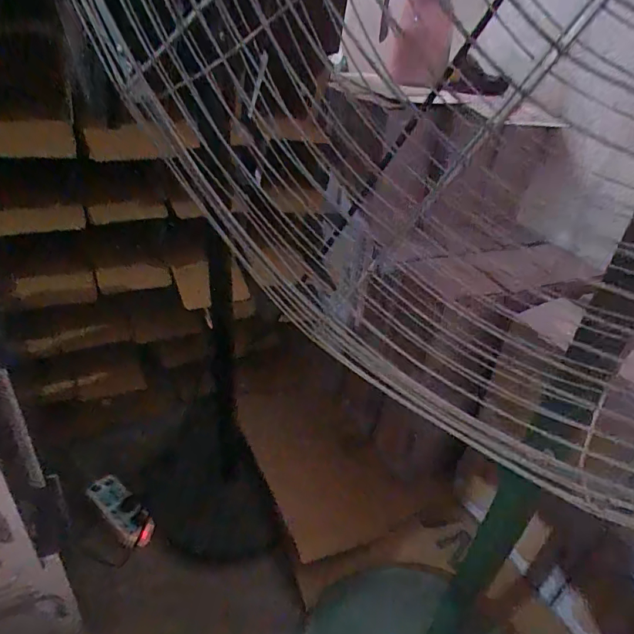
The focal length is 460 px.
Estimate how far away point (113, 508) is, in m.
0.965
